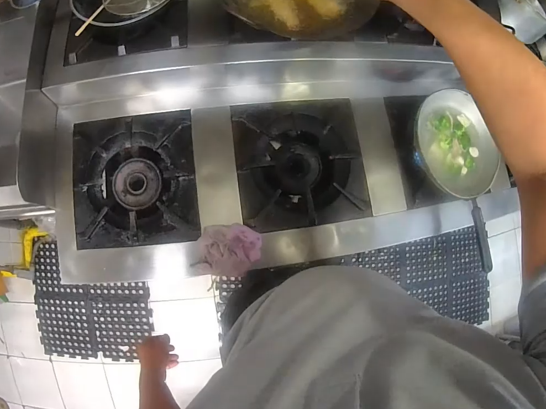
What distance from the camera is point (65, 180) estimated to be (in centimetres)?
69.6

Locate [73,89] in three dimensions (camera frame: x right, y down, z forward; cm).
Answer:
(-52.0, -28.0, 72.8)

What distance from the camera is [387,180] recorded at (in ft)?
2.677

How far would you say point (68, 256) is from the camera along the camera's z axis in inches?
27.45

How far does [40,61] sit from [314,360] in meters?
0.787

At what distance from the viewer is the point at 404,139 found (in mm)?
826

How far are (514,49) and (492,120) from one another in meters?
0.075

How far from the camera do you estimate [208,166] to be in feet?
2.446

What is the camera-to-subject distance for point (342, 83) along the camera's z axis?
928 millimetres

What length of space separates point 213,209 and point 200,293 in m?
0.882

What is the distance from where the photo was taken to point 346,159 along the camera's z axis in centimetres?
81.0

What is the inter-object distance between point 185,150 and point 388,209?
1.660 ft

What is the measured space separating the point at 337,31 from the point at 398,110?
0.276 meters

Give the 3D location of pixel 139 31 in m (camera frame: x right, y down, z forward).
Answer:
(-0.305, -0.379, 0.648)

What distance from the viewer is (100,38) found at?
2.109 feet

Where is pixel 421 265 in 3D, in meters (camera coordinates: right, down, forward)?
(0.785, 0.345, 1.676)

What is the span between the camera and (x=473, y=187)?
79.4cm
